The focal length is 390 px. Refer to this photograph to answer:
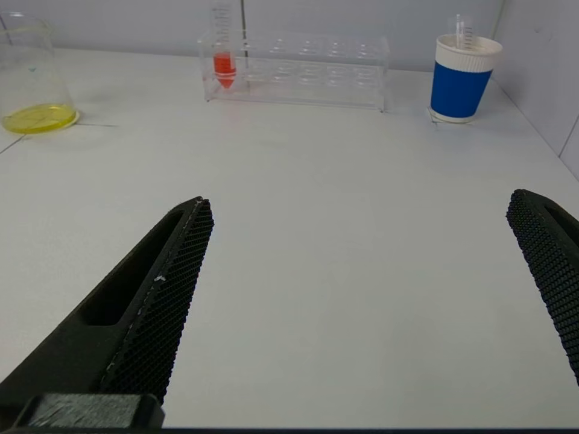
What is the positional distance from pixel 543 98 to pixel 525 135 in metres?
0.052

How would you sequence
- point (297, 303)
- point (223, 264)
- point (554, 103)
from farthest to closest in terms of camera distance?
1. point (554, 103)
2. point (223, 264)
3. point (297, 303)

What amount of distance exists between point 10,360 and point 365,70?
1.777ft

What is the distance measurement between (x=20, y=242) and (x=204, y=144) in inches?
7.54

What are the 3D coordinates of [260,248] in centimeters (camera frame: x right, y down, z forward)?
(-2.2, 2.5, 31.1)

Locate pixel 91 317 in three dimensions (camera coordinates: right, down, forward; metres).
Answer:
(-0.040, 0.021, 0.085)

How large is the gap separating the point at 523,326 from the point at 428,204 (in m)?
0.139

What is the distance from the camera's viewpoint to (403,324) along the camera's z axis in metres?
0.251

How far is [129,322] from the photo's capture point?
0.082m

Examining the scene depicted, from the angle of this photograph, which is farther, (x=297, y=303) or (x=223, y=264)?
(x=223, y=264)

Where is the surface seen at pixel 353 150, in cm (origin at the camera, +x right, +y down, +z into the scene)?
(7.0, -7.2, 42.8)

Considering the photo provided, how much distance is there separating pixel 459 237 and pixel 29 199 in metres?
0.371

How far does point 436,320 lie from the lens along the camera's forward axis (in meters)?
0.252

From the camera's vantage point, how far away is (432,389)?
21.6 cm

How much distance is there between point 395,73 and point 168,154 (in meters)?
0.398

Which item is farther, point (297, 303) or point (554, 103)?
point (554, 103)

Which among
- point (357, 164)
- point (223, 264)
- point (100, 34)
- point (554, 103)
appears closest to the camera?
point (223, 264)

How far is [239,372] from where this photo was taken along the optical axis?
229 millimetres

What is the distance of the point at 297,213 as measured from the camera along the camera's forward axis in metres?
0.344

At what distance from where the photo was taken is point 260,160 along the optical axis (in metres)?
0.414

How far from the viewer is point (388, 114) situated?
50.1cm

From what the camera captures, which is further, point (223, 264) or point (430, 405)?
point (223, 264)

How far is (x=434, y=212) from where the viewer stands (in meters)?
0.342
